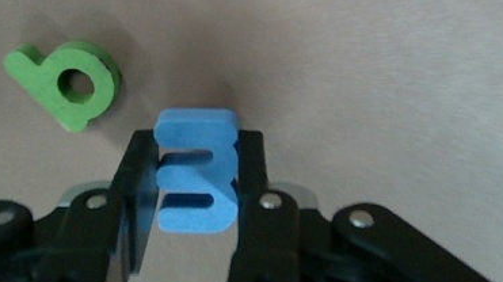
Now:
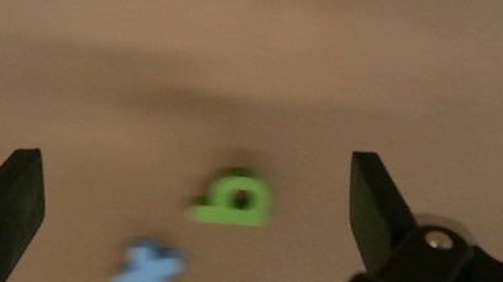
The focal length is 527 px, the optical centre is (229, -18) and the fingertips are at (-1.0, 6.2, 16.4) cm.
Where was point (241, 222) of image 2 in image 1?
[52, 110]
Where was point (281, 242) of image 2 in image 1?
[75, 170]
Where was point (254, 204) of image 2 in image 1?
[82, 99]
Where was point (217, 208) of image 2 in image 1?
[41, 73]
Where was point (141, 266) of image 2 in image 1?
out of view
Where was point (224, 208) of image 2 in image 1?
[48, 78]
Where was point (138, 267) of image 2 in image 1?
out of view
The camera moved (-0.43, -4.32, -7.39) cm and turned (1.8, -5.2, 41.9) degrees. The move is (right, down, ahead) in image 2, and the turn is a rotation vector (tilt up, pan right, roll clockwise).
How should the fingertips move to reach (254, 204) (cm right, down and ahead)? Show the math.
In image 1: (82, 99)
Lens distortion: small
With the camera's turn undone = (82, 99) rotated by (-1.8, 5.2, -41.9) degrees = (247, 165)
Disparity in y = 165 - 204 = -39 px
Pixels from centre = 165 - (-18) = 183 px
Depth = (focal length · move down - pixels from centre · move ahead) / disparity = (527 · (-4.32) - 183 · (-7.39)) / (-39) = (-2276.64 - (-1352.37)) / (-39) = -924.27 / (-39) = 23.7 cm
Right of the camera = (x - centre x) · depth / focal length = (254 - 229) · 23.7 / 527 = 1.1 cm
Down from the camera = (y - centre y) · depth / focal length = (204 - (-18)) · 23.7 / 527 = 10.0 cm
Offset = (right, down, depth) - fingertips = (1.1, 10.0, 23.7) - (-1.0, 6.2, 16.4) = (2.1, 3.8, 7.3) cm
Between the fingers? no
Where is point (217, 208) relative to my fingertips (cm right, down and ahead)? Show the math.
In image 1: (41, 73)
Lens distortion: small
With the camera's turn undone = (41, 73) rotated by (-1.8, 5.2, -41.9) degrees = (200, 172)
Disparity in y = 172 - 208 = -36 px
Pixels from centre = 172 - (-18) = 190 px
Depth = (focal length · move down - pixels from centre · move ahead) / disparity = (527 · (-4.32) - 190 · (-7.39)) / (-36) = (-2276.64 - (-1404.1)) / (-36) = -872.54 / (-36) = 24.2 cm
Right of the camera = (x - centre x) · depth / focal length = (217 - 229) · 24.2 / 527 = -0.6 cm
Down from the camera = (y - centre y) · depth / focal length = (208 - (-18)) · 24.2 / 527 = 10.4 cm
Offset = (right, down, depth) - fingertips = (-0.6, 10.4, 24.2) - (-1.0, 6.2, 16.4) = (0.4, 4.2, 7.8) cm
Between the fingers? no
